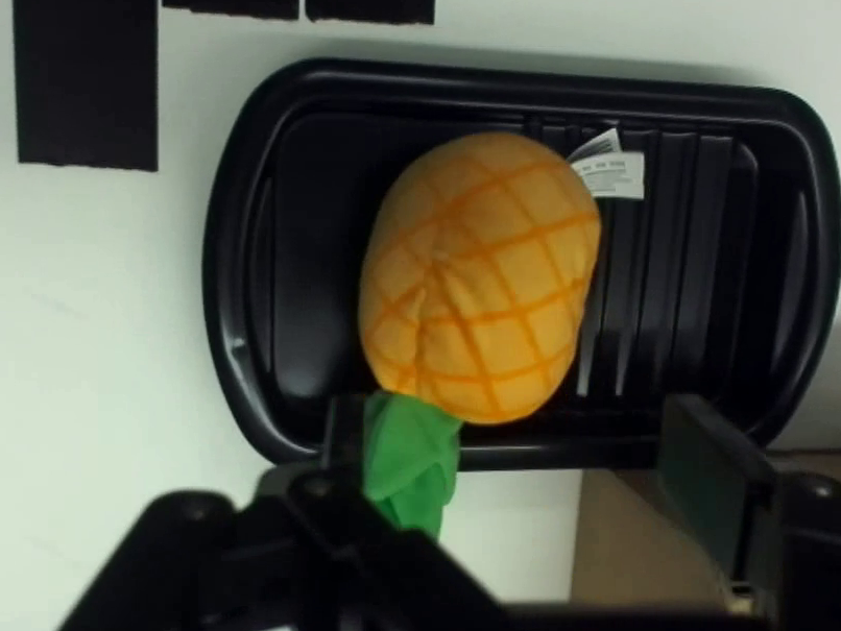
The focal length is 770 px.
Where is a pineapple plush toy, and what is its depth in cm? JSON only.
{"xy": [480, 284], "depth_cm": 24.5}
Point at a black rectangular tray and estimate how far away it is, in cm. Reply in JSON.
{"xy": [809, 170], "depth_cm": 30.3}
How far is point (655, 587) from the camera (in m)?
0.283
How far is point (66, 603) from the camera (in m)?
0.325
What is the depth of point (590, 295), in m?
0.329
